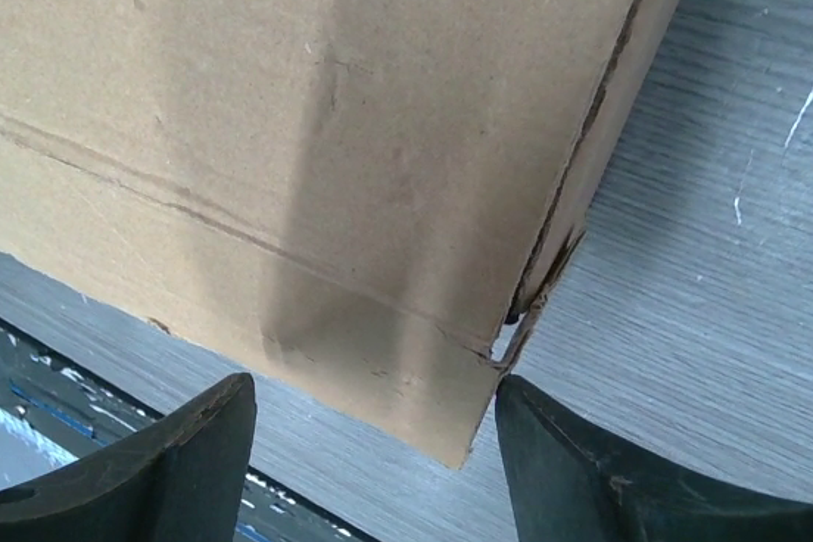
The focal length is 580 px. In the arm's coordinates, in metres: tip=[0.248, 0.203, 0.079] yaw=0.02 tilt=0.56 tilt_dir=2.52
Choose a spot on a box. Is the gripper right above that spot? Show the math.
Box: pixel (321, 164)
Spot straight below the gripper: (369, 380)
Gap right in the image ≈ -0.001 m
Gap up in the image ≈ 0.061 m
Image right, in the arm's axes = (cos(yaw), sin(yaw)) = (cos(0.02), sin(0.02)) = (1.000, 0.020)
Image up, in the arm's axes = (-sin(yaw), cos(yaw)) = (-0.020, 1.000)
Move = gap right × image right + gap up × image up = -0.001 × (1.000, 0.020) + 0.061 × (-0.020, 1.000) = (-0.002, 0.061) m
Goal = tip + move = (0.248, 0.203) + (-0.002, 0.061) = (0.246, 0.264) m
Length of the move = √((-0.002)² + 0.061²) = 0.061 m
Lined up (within 0.02 m)? 0.061 ≥ 0.02, so no
